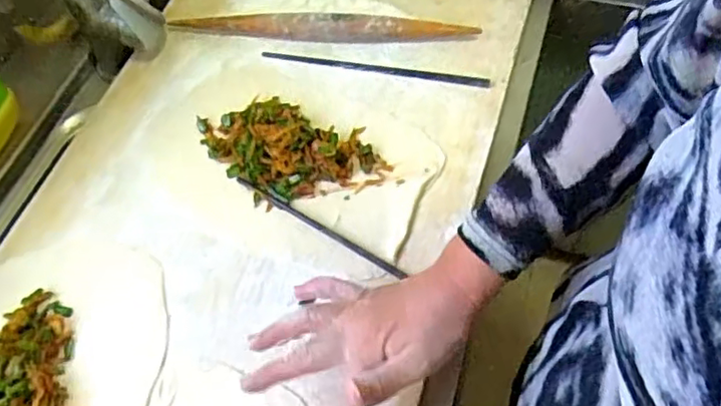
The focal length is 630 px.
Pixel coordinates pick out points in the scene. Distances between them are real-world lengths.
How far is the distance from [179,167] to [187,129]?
0.047 metres

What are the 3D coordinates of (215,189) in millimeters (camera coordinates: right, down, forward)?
(-136, -13, 600)

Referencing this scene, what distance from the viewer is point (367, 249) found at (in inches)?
21.70

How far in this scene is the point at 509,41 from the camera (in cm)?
66.4

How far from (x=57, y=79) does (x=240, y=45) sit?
9.39 inches

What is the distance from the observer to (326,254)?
0.544 meters

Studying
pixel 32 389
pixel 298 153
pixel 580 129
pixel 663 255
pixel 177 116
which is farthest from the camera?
pixel 177 116

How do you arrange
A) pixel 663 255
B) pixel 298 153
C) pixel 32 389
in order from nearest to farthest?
pixel 663 255
pixel 32 389
pixel 298 153

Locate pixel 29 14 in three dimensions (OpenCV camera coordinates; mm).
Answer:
(-353, -203, 683)

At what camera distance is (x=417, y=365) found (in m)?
0.411

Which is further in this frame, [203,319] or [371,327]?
[203,319]

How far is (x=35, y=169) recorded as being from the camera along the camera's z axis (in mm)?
730

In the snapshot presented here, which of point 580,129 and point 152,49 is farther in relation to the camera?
point 152,49

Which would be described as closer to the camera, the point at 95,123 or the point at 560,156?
the point at 560,156

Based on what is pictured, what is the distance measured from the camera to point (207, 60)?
692mm

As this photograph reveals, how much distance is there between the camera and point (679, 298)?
9.67 inches

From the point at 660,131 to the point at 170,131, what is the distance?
1.475 ft

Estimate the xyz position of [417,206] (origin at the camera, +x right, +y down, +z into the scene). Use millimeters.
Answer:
(51, 2, 560)

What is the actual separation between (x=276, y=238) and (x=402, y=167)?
0.133 meters

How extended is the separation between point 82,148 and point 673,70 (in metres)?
0.541

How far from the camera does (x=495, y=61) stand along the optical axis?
0.649m

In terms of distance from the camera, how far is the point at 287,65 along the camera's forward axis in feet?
2.184

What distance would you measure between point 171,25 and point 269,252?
0.318 meters
